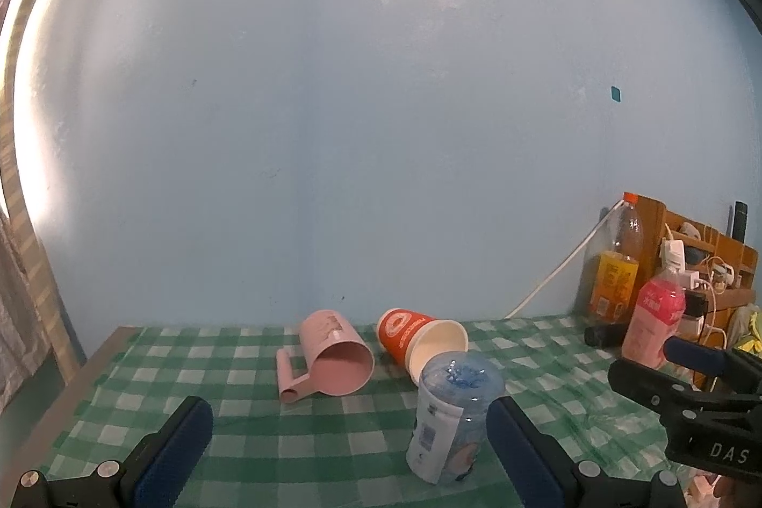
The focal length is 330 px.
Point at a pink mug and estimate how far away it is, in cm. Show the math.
Pixel: (339, 360)
Endpoints: (317, 311), (329, 395)
Span in pixels = √((329 - 317)² + (395 - 311)²) = 85 px
Physical span ≈ 10.1 cm
Distance = focal length · physical span / span in pixels = 330 · 10.1 / 85 = 39.2 cm
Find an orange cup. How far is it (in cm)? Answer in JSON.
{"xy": [410, 336], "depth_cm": 36.8}
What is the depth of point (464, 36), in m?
0.36
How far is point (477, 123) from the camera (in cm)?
41.8
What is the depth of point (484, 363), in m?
0.25
